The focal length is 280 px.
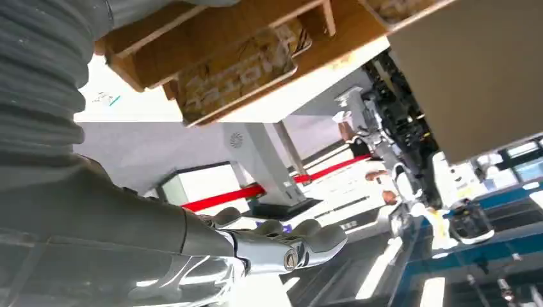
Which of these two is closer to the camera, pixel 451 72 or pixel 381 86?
pixel 451 72

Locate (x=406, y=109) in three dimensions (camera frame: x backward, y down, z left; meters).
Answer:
(-2.023, -0.340, -0.984)

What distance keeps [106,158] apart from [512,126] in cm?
267.0

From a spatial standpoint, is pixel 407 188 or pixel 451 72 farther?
pixel 407 188

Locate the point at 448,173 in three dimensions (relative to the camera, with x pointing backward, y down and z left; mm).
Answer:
(-1825, 118, -1171)

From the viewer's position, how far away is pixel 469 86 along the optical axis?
0.862 feet

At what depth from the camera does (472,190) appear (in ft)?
5.908

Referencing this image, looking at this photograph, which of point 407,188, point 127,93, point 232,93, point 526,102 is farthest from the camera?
point 407,188

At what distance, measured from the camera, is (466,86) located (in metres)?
0.264

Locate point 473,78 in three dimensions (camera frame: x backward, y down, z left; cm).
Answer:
(-26.1, -7.3, -19.2)

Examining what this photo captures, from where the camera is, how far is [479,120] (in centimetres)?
25.3

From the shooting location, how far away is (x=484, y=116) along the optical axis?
0.822 ft

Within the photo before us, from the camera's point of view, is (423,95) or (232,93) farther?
(423,95)

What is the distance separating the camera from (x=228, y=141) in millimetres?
1657

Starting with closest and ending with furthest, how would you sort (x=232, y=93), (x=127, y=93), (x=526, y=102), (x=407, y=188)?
(x=232, y=93) < (x=526, y=102) < (x=127, y=93) < (x=407, y=188)

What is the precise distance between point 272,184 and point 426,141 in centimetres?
119.7

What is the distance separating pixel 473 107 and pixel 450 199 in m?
1.877

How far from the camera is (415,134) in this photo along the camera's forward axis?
6.409 feet

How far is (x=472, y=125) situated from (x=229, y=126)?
146.7 cm

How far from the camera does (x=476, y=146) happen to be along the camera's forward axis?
251 millimetres

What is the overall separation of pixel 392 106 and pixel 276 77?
2.125m

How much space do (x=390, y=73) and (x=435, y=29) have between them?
203.5 cm

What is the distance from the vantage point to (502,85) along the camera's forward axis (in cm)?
24.5
